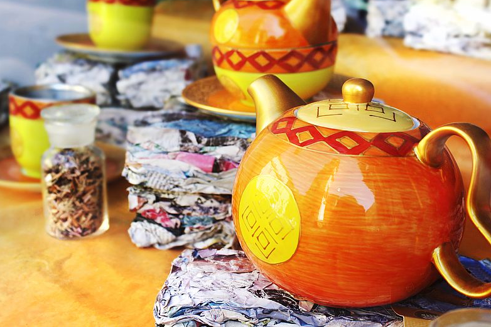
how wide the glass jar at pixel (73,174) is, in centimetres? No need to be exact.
5

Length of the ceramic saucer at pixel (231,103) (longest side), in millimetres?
137

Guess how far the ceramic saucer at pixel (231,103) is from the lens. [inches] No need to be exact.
28

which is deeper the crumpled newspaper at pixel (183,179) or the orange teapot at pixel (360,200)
crumpled newspaper

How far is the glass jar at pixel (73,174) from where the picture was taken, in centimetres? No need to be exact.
69

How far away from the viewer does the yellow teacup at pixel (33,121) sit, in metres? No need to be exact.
0.79

